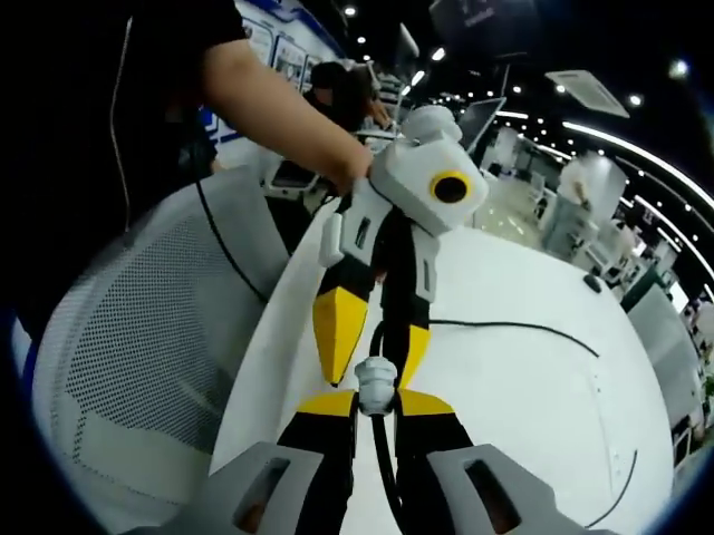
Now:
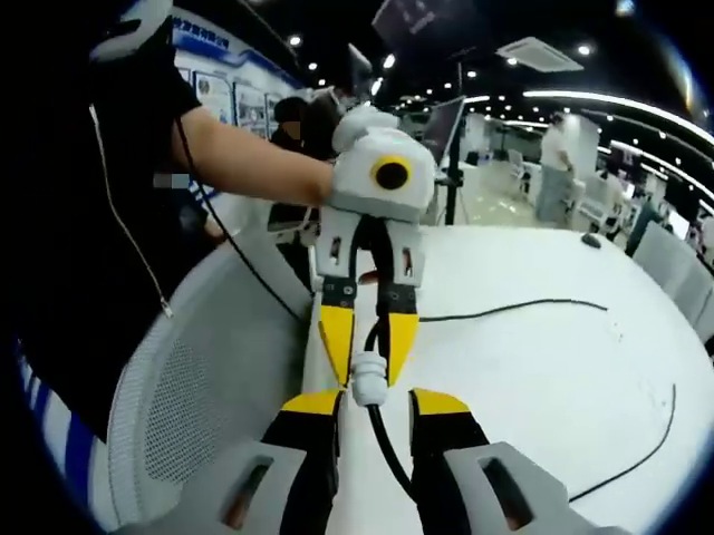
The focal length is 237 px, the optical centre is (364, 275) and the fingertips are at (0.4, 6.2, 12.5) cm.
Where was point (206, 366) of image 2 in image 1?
[152, 303]
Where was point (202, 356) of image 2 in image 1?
[152, 290]
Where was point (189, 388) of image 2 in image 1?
[130, 321]
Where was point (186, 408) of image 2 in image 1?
[121, 344]
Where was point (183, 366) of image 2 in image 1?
[128, 297]
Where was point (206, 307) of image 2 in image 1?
[169, 238]
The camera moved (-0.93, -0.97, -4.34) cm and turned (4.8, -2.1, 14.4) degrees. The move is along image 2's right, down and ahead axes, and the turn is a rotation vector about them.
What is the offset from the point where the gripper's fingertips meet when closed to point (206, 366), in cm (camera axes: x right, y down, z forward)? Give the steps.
In image 1: (152, 303)
Lens distortion: too large to triangulate
Estimated depth ≈ 19.8 cm
Right of the camera ≈ -16.8 cm
Down from the camera ≈ 9.6 cm
From the fingertips = (right, down, depth) − fingertips = (-16.8, 9.6, 19.8) − (0.4, 6.2, 12.5) = (-17.2, 3.4, 7.3) cm
Would the fingertips close on that exact spot? no
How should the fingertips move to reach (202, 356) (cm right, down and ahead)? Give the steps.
In image 1: (152, 290)
Lens distortion: too large to triangulate
Estimated depth ≈ 19.9 cm
Right of the camera ≈ -17.3 cm
Down from the camera ≈ 8.6 cm
From the fingertips = (right, down, depth) − fingertips = (-17.3, 8.6, 19.9) − (0.4, 6.2, 12.5) = (-17.7, 2.4, 7.4) cm
Would the fingertips close on that exact spot? no
